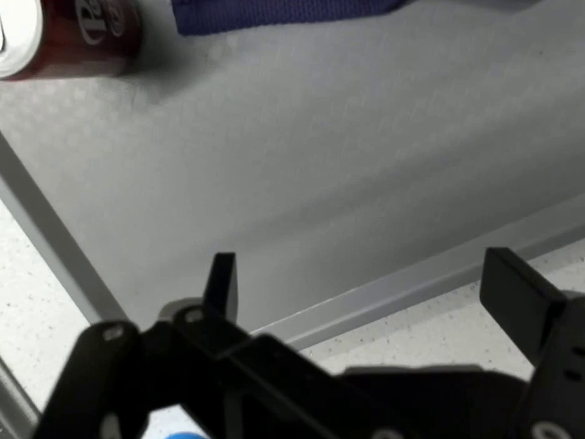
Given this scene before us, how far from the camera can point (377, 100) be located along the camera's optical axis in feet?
0.937

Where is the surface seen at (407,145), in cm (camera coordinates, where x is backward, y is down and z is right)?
(-29.3, -4.7, 7.2)

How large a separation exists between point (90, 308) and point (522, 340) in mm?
300

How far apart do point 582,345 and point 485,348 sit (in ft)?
0.832

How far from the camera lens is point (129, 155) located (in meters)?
0.308

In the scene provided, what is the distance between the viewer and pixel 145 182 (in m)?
0.313

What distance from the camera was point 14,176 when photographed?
316 mm

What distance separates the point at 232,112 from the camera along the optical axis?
0.294 m

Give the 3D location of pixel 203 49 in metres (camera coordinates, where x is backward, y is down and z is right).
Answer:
(-0.284, -0.106, -0.055)

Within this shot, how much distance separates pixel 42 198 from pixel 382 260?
0.802ft

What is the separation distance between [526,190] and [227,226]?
0.637ft

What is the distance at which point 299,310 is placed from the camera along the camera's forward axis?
0.332m

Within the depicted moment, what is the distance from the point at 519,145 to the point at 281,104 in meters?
0.148

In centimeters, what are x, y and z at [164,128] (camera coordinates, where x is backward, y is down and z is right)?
(-30.1, -6.0, -8.5)

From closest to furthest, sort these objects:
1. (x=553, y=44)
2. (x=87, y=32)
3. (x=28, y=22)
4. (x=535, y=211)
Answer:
(x=28, y=22)
(x=87, y=32)
(x=553, y=44)
(x=535, y=211)

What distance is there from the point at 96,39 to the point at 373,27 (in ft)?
0.506

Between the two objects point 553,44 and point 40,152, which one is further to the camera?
point 40,152

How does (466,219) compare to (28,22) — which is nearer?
(28,22)

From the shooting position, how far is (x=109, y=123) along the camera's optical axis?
0.302 m

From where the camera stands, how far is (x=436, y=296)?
323 mm

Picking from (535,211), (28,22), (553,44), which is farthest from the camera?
(535,211)

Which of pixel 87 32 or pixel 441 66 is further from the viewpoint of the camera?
pixel 441 66

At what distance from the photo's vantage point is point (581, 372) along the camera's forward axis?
90mm
